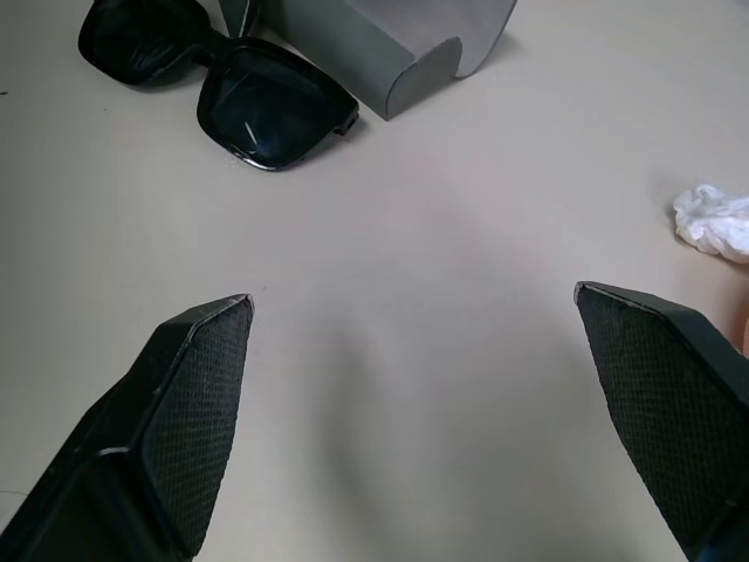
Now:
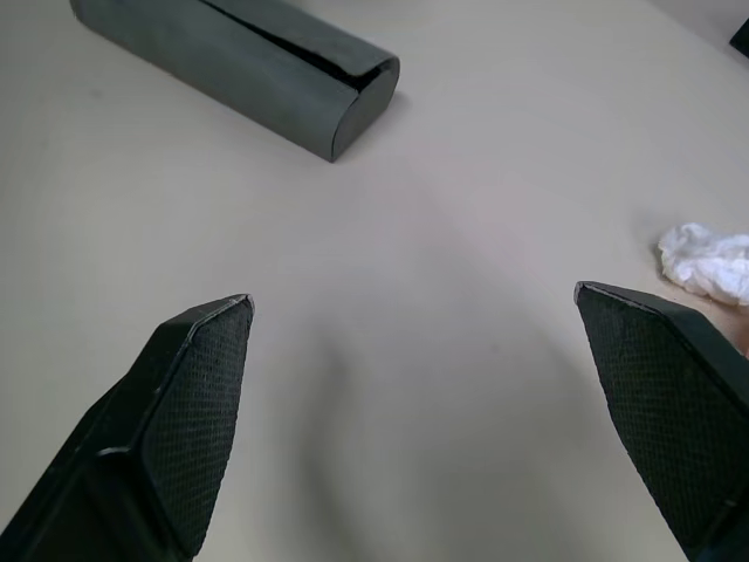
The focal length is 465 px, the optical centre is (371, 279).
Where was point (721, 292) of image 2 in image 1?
[732, 250]
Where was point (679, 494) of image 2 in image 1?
on the gripper
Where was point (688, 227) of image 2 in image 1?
[703, 189]
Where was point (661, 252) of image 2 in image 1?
[676, 212]
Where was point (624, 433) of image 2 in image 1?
on the gripper
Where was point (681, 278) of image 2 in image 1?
[694, 237]
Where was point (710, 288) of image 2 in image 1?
[722, 247]
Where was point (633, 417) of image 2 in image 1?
on the gripper
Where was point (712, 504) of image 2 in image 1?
on the gripper
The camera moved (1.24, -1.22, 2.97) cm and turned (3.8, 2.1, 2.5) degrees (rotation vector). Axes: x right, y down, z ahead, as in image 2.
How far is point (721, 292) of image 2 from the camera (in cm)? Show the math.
Match in image 1: (732, 250)
Lens distortion: small
Without the rotation = (732, 250) rotated by (-3.8, -2.1, -2.5) degrees = (704, 266)
Shift in y = 266 - 292 = -26 px
Pixels from centre = 266 - 279 = -13 px
Depth = (focal length × move down - pixels from centre × move ahead) / shift = (465 × (-1.22) - (-13) × 2.97) / (-26) = (-567.3 - (-38.61)) / (-26) = -528.69 / (-26) = 20.3 cm
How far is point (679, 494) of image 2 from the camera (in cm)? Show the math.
Match in image 1: it moves with the camera, so can't triangulate
Estimated depth ≈ 6.8 cm
